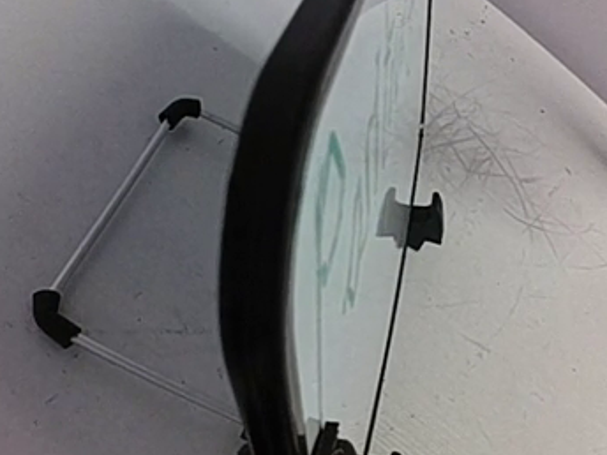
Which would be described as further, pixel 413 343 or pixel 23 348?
pixel 413 343

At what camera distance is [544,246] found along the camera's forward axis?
16.58 inches

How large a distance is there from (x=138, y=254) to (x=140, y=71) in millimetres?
125

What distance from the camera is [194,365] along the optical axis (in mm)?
252

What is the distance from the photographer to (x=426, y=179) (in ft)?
1.307

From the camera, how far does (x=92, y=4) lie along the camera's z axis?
350mm

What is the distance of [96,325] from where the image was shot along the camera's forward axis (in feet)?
0.790

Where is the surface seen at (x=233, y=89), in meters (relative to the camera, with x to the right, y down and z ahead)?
(-0.043, -0.086, 0.364)

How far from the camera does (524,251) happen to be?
0.405 m

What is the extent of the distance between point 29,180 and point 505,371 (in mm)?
276

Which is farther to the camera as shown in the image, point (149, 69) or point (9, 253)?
point (149, 69)

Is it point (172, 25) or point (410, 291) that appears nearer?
point (410, 291)

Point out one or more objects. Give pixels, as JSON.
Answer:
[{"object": "wire stand", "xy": [108, 216]}]

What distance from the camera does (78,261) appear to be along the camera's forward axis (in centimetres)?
25.2

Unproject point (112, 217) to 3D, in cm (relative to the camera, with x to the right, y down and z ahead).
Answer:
(-9.0, -0.3, 27.4)

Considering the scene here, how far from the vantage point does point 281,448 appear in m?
0.066

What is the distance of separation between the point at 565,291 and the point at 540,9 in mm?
427

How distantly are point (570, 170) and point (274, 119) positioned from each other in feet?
1.709
